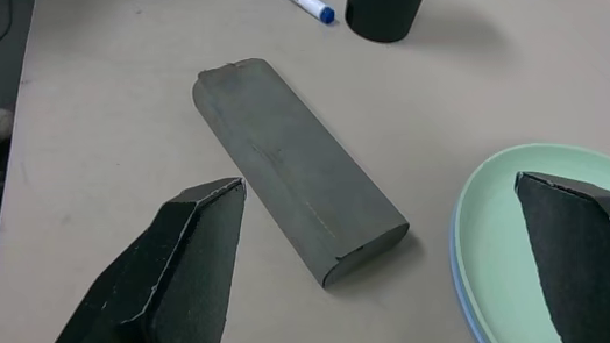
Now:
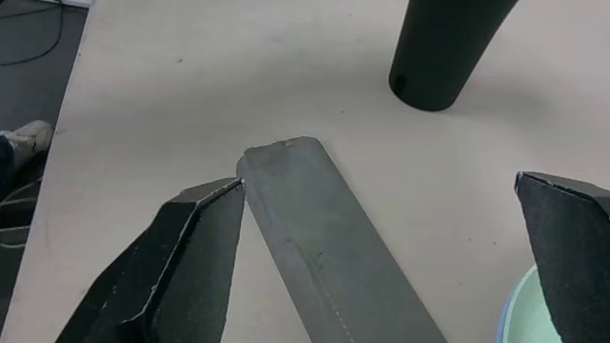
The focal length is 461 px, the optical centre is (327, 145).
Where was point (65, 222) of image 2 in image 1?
[39, 162]
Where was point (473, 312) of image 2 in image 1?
[433, 213]
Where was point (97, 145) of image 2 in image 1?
[62, 93]
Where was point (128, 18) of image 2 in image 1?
out of view
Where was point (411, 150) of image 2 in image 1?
[369, 79]
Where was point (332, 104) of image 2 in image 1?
[290, 42]
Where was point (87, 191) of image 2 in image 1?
[58, 133]
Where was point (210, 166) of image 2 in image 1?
[176, 104]
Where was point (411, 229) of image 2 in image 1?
[372, 148]
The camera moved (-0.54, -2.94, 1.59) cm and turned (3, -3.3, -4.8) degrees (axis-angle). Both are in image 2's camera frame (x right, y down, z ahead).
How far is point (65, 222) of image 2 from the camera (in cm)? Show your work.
In image 1: (39, 162)
Lens distortion: small
Corrected for the turn = (39, 162) rotated by (-3, 3.3, 4.8) degrees = (73, 163)
Shift in y = 163 - 222 = -59 px
Pixels from centre = 163 - 145 = 18 px
Depth = (focal length * move down - pixels from centre * move ahead) / shift = (461 * (-2.94) - 18 * 1.59) / (-59) = (-1355.34 - 28.62) / (-59) = -1383.96 / (-59) = 23.5 cm
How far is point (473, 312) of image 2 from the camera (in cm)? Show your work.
In image 1: (433, 213)
Lens distortion: small
Corrected for the turn = (433, 213) rotated by (-3, 3.3, 4.8) degrees = (455, 249)
Shift in y = 249 - 312 = -63 px
Pixels from centre = 249 - 145 = 104 px
Depth = (focal length * move down - pixels from centre * move ahead) / shift = (461 * (-2.94) - 104 * 1.59) / (-63) = (-1355.34 - 165.36) / (-63) = -1520.7 / (-63) = 24.1 cm
